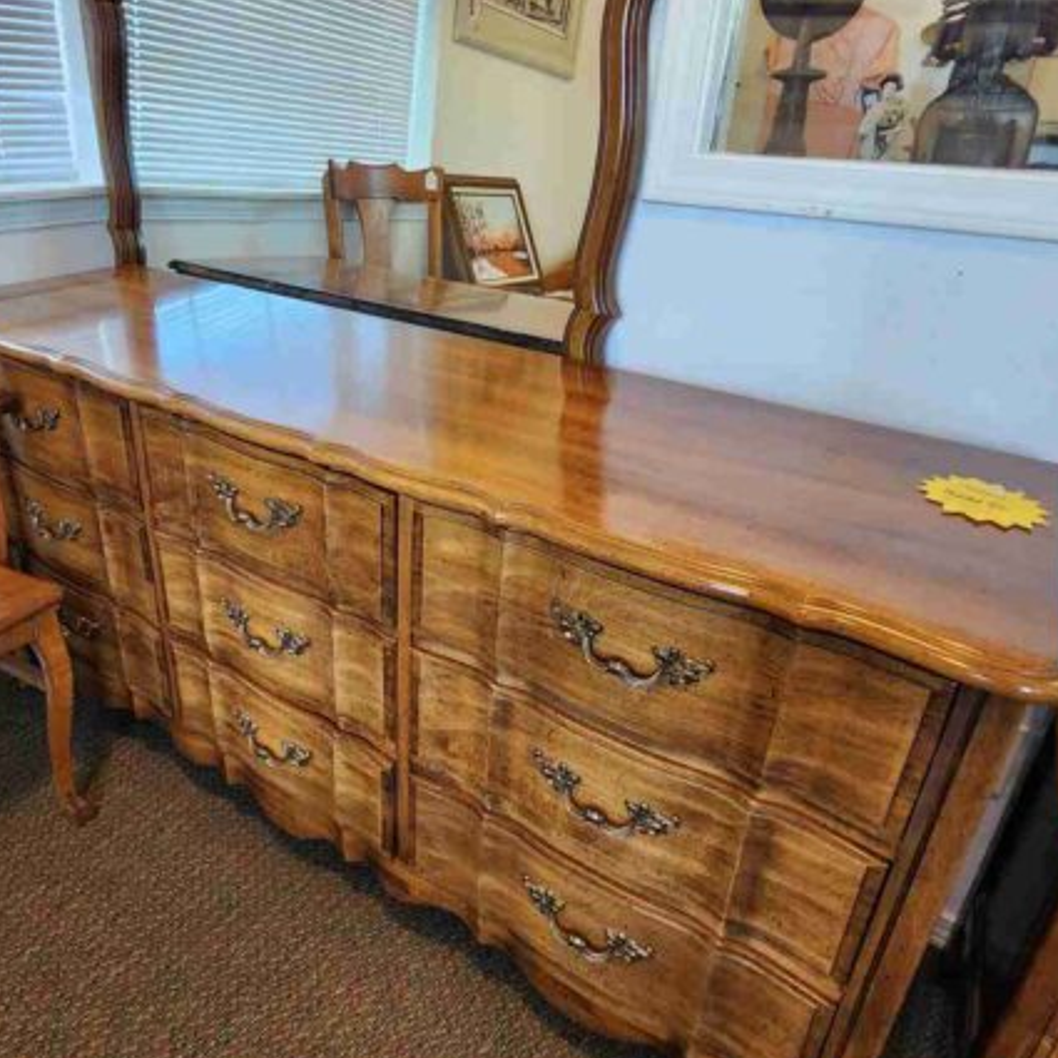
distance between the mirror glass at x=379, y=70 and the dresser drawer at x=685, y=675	98.2 cm
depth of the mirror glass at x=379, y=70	132.7 cm
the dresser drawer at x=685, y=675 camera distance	81.6 cm
